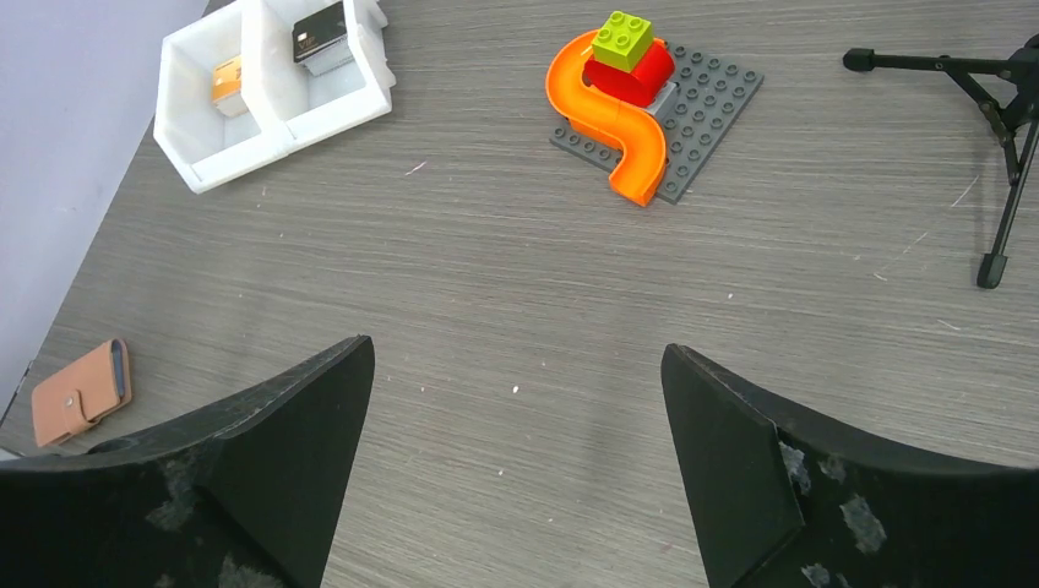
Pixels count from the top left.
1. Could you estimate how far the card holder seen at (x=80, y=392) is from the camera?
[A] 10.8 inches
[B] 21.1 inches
B
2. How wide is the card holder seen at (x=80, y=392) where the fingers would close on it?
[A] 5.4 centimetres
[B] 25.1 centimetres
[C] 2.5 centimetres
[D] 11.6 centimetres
D
